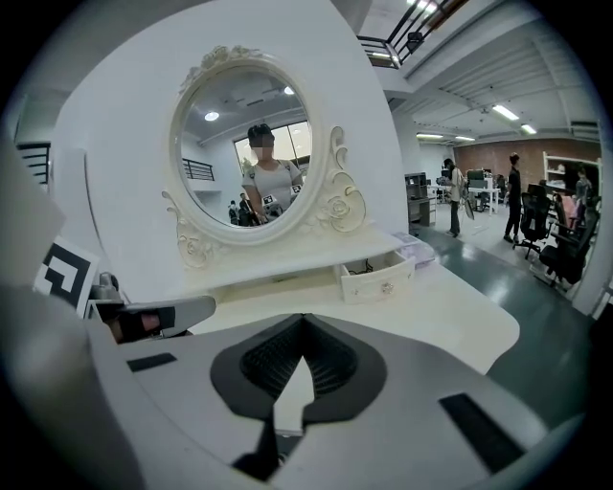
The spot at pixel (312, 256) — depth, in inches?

15.1 inches

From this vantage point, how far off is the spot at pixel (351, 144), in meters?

0.365 meters

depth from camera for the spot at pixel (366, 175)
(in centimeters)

40.0 centimeters

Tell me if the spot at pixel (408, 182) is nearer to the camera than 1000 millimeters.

nope

